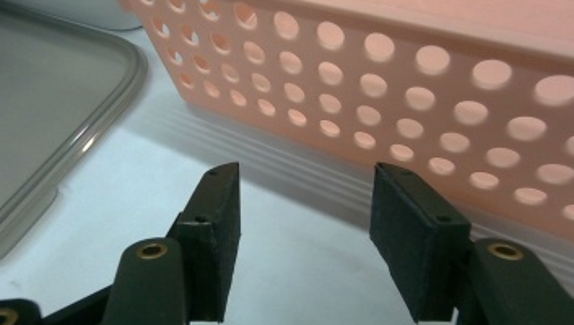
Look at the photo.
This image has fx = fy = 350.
**Question:** Guess how far the surface at x=64, y=187 is from the lens.
A) 3.8 centimeters
B) 1.8 centimeters
C) 8.0 centimeters
D) 16.8 centimeters
**Answer:** D

**Question:** depth from camera for the surface at x=171, y=197
A) 16.1 centimeters
B) 7.7 centimeters
**Answer:** A

**Question:** Depth comparison between the surface at x=287, y=67 and the surface at x=12, y=210: which is farther?
A) the surface at x=12, y=210
B) the surface at x=287, y=67
**Answer:** A

**Question:** how far the surface at x=163, y=15 from the surface at x=171, y=197
A) 7.8 centimeters
B) 4.2 centimeters
**Answer:** A

**Question:** Depth of the surface at x=313, y=161 from the viewer?
A) 16.6 centimeters
B) 31.2 centimeters
**Answer:** A

**Question:** Find the depth of the surface at x=163, y=15.
A) 9.2 centimeters
B) 19.9 centimeters
C) 13.6 centimeters
D) 29.2 centimeters
**Answer:** C

**Question:** Depth reading at the surface at x=83, y=259?
A) 14.7 centimeters
B) 27.9 centimeters
C) 52.9 centimeters
D) 7.8 centimeters
**Answer:** A

